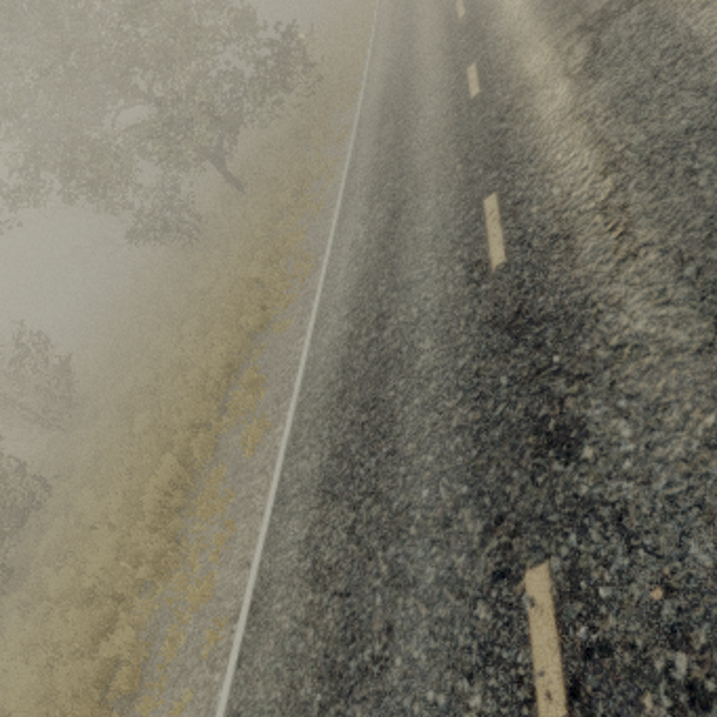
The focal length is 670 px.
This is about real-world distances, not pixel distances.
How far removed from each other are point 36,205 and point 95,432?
7.81m

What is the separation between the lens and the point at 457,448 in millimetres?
5808

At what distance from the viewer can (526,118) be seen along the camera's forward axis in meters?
8.75

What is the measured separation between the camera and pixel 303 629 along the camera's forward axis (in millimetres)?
6021

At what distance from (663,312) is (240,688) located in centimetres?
485

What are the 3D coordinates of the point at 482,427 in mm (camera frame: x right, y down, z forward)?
(988, 555, 5715)

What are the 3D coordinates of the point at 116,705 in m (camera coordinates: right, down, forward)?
(-3.06, 4.32, 8.39)

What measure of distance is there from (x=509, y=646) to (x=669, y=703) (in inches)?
39.7

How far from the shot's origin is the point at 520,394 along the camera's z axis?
220 inches

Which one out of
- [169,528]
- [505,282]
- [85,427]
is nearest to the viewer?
[505,282]

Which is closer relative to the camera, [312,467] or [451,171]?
[312,467]

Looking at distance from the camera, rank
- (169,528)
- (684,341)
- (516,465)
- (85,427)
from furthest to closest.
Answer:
(85,427) > (169,528) > (516,465) > (684,341)

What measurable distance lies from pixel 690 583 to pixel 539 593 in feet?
3.00

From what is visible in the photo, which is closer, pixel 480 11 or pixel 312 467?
pixel 312 467

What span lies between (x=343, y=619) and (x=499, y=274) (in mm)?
3603

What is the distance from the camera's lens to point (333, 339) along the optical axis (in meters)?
9.50

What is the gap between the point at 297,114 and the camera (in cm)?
2640

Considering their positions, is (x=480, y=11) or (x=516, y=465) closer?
(x=516, y=465)

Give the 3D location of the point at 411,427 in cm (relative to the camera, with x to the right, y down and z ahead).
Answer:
(47, 64, 654)

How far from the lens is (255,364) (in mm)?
12196

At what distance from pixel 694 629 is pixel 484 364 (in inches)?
118

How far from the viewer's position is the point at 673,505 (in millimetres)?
4044

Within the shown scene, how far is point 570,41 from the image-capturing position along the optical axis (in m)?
9.21
